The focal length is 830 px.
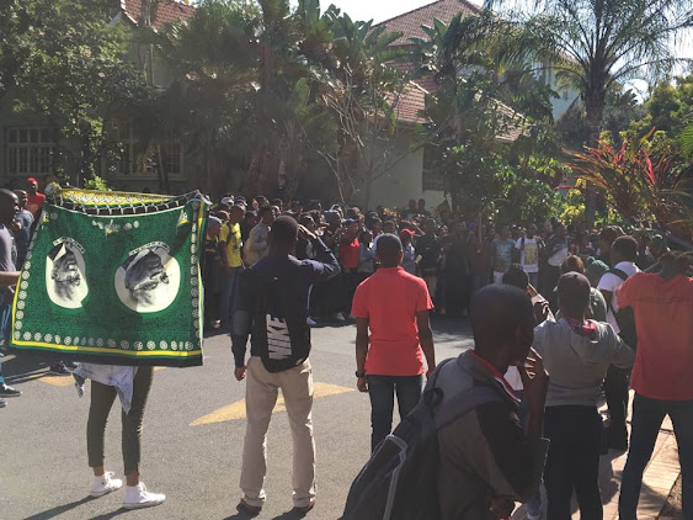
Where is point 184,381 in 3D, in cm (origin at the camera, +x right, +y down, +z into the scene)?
(-170, 127, 877)

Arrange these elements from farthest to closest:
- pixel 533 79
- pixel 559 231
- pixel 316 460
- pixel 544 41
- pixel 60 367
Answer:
pixel 533 79, pixel 544 41, pixel 559 231, pixel 60 367, pixel 316 460

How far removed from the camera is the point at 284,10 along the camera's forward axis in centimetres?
2042

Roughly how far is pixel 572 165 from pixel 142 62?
22571 millimetres

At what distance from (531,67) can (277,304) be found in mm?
18552

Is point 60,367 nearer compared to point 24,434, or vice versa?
point 24,434

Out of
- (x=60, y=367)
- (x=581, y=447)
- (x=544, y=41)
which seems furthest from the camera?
(x=544, y=41)

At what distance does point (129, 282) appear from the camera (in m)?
5.27

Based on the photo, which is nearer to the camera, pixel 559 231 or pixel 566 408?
pixel 566 408

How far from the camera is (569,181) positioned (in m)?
27.5

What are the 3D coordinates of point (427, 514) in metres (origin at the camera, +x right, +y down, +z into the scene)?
(0.24, 0.75, 2.43)

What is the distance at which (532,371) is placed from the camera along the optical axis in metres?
3.17

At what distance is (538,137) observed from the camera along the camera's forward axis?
74.7ft

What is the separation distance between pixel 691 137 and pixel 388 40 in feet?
55.4

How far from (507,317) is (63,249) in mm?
3601

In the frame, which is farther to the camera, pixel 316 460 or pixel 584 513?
pixel 316 460

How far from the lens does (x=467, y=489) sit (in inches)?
95.7

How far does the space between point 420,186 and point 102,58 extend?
10116 mm

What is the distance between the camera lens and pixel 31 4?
64.1ft

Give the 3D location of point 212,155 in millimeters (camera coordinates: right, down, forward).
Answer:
(-3369, -2618, 21025)

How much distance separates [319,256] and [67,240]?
1.65 m

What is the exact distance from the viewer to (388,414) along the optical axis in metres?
5.41

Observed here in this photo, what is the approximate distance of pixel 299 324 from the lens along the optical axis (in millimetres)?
5227
